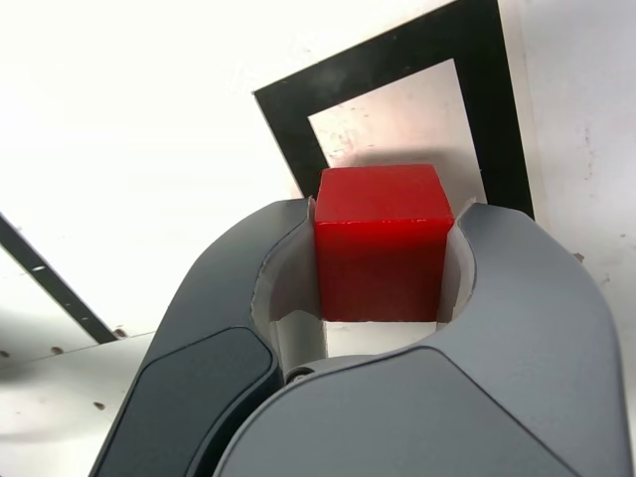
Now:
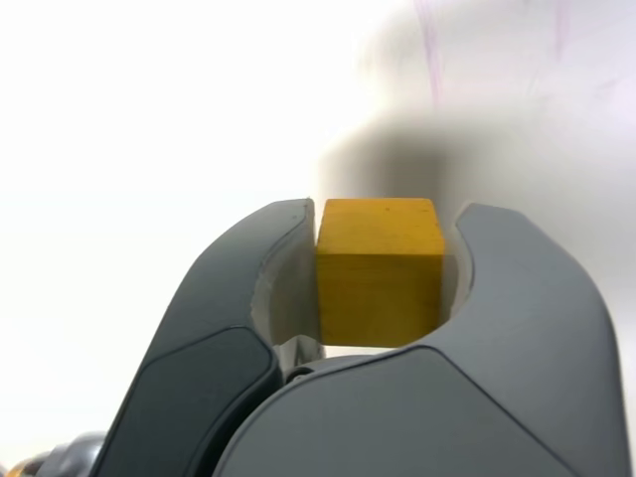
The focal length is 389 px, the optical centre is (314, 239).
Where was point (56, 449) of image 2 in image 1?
out of view
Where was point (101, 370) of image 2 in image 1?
out of view
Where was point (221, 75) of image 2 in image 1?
out of view
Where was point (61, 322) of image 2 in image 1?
out of view
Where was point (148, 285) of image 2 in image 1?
out of view
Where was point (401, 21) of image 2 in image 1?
out of view
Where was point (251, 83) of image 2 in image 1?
out of view
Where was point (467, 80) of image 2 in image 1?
out of view
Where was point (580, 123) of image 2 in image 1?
out of view
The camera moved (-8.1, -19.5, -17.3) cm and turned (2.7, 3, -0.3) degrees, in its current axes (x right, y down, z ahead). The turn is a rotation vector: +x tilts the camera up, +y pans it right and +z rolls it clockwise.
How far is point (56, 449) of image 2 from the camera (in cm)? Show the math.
Match in image 1: out of view, so can't triangulate
Depth ≈ 42.6 cm
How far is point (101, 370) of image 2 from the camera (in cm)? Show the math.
Match in image 1: out of view, so can't triangulate
Depth ≈ 35.3 cm
